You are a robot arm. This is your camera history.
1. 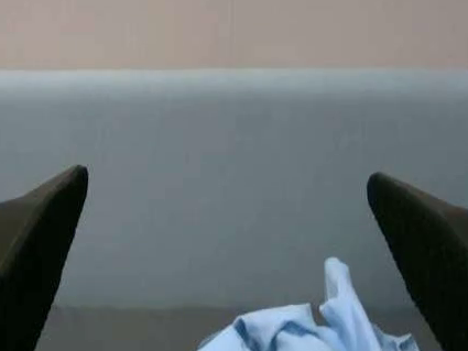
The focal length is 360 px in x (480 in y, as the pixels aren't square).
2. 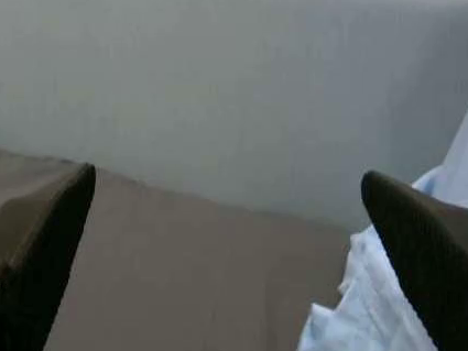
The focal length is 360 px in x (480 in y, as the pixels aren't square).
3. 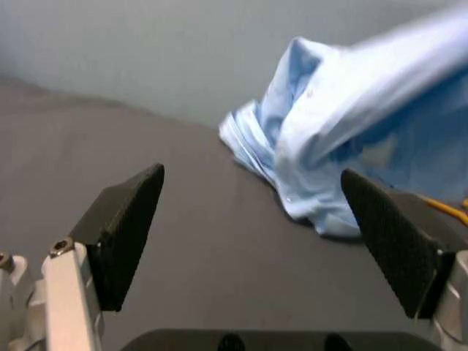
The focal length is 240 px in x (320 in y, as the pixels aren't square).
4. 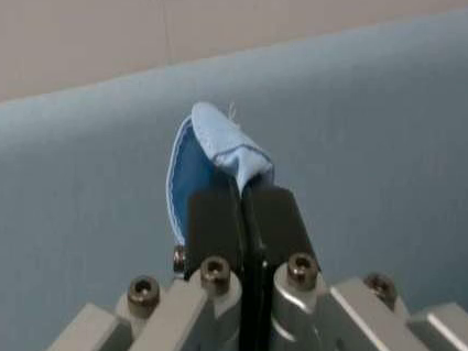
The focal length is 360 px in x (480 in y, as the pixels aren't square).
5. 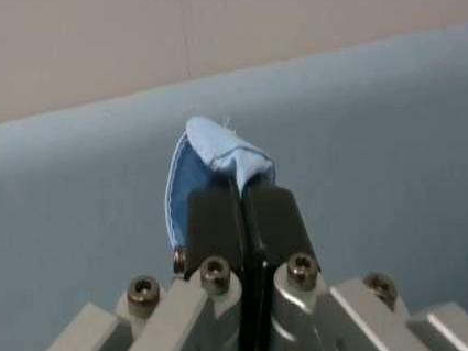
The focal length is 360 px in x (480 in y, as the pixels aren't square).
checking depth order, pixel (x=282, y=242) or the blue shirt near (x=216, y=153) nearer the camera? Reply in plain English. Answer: Pixel (x=282, y=242).
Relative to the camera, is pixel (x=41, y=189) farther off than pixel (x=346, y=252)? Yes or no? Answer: no
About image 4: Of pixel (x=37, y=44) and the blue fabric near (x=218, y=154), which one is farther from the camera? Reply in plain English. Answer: Looks like pixel (x=37, y=44).
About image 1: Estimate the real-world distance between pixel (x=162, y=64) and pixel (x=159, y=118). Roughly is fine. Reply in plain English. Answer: That's roughly 16 centimeters.
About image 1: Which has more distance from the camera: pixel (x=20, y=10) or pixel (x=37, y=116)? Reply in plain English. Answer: Pixel (x=20, y=10) sits farther back.
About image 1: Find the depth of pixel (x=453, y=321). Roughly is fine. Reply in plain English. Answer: Around 9 centimeters.
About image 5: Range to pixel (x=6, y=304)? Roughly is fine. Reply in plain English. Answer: The camera is 49 centimeters from pixel (x=6, y=304).
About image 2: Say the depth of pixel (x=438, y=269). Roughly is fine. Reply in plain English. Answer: Roughly 10 centimeters from the viewpoint.
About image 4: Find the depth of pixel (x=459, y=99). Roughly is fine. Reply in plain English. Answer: It's roughly 56 centimeters from the lens.
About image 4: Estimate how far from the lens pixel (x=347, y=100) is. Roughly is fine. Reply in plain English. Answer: 53 centimeters or so.
